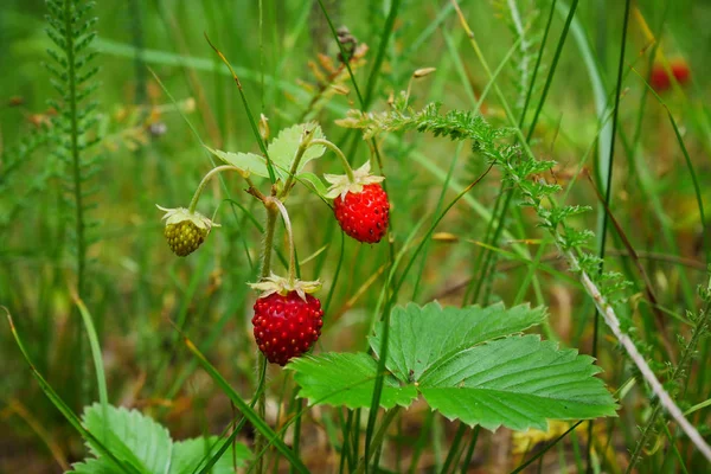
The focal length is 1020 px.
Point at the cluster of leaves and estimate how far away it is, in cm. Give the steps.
Pixel: (465, 369)
Edge pixels: (292, 362), (602, 383)
Span in the image = √((602 - 292)² + (383 - 362)²) = 311 px
Real span ≈ 5.8 cm
Distance = focal length · real span / span in the image = 1020 · 5.8 / 311 = 19.0 cm
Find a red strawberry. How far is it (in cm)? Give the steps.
Pixel: (286, 319)
Edge pixels: (282, 365), (288, 281)
Span in the image = √((288 - 282)² + (365 - 281)²) = 84 px
Real span ≈ 1.5 cm
Distance = focal length · real span / span in the image = 1020 · 1.5 / 84 = 18.2 cm
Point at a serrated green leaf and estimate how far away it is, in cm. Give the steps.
Pixel: (517, 385)
Edge pixels: (420, 383), (607, 390)
Span in the image = √((607 - 420)² + (390 - 383)²) = 187 px
Real span ≈ 3.4 cm
Distance = focal length · real span / span in the image = 1020 · 3.4 / 187 = 18.5 cm
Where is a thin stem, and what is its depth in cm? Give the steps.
Pixel: (289, 236)
Edge pixels: (277, 199), (293, 283)
Span in the image = √((293 - 277)² + (283 - 199)²) = 86 px
Real span ≈ 1.5 cm
Distance = focal length · real span / span in the image = 1020 · 1.5 / 86 = 17.8 cm
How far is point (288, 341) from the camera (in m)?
0.18
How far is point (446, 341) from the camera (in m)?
0.20
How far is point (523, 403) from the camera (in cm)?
18.1
